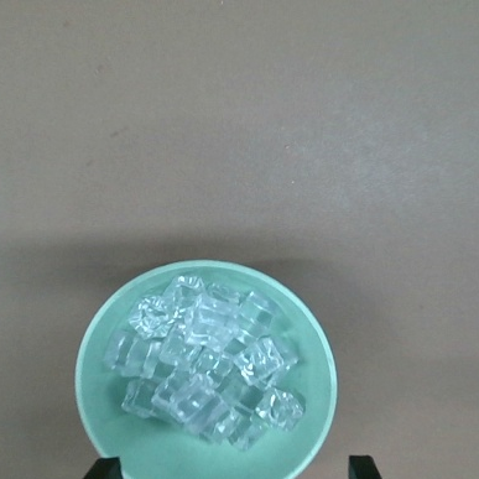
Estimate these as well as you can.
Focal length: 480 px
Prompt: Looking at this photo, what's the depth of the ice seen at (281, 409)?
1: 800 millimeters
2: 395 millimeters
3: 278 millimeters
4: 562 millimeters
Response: 3

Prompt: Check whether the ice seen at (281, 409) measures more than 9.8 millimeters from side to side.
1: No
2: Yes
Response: 2

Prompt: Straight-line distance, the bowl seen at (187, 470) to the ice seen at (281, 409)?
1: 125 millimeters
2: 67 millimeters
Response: 2

